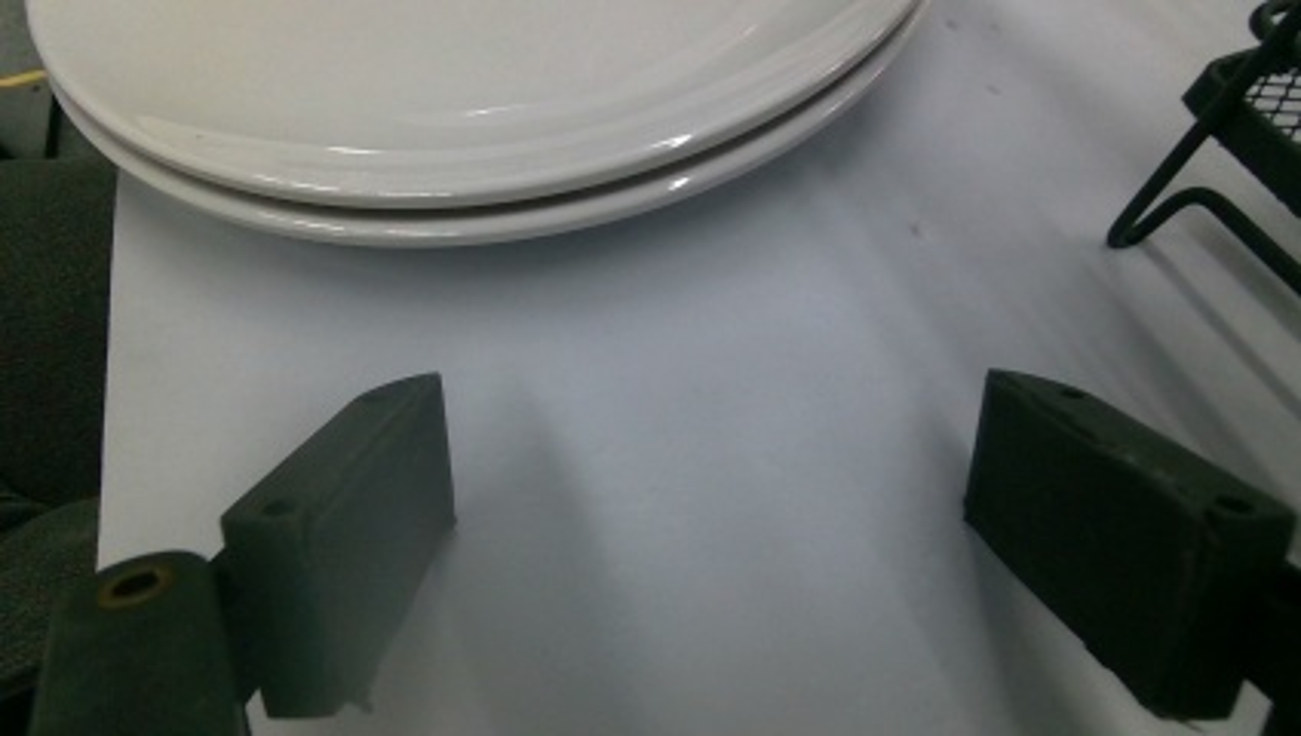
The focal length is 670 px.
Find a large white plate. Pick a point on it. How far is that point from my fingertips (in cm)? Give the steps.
Where the fingertips would meet: pixel (701, 405), depth ≈ 11.2 cm
Large white plate: pixel (354, 102), depth ≈ 14.3 cm
Ahead = object depth - fingertip depth = 14.3 - 11.2 = 3.1 cm
Right of the fingertips ≈ -7.2 cm
Down from the fingertips ≈ -6.3 cm
Distance = √(ahead² + right² + down²) = √(3.1² + (-7.2)² + (-6.3)²) = 10.1 cm
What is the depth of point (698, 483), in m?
0.11
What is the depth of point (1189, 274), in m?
0.12
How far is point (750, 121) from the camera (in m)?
0.11
